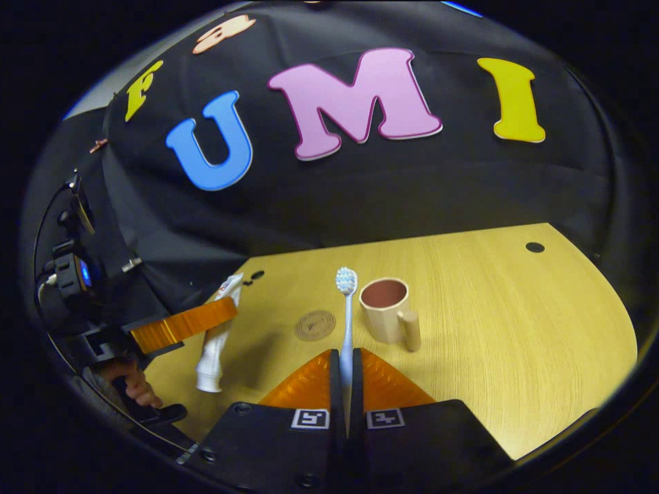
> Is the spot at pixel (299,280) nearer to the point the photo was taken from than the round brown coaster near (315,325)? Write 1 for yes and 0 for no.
0
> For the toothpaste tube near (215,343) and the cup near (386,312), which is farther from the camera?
The cup is more distant.
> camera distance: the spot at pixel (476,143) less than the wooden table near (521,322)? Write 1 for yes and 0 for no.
0
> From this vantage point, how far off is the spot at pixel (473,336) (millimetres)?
That's 259 millimetres.
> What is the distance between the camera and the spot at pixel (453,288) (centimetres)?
37.5 centimetres.
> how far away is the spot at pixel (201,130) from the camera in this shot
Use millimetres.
The spot at pixel (201,130) sits about 474 millimetres away.
